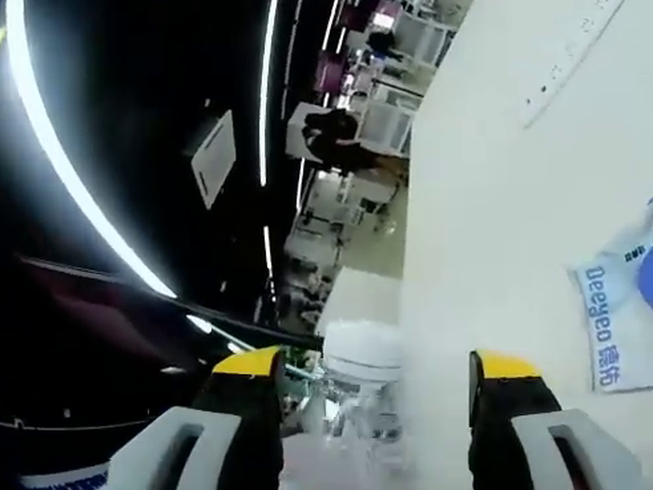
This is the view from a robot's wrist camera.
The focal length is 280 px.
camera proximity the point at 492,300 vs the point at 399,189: The point at 492,300
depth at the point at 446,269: 44.5 cm
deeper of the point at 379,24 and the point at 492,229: The point at 379,24
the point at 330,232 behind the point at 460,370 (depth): 466.8 cm
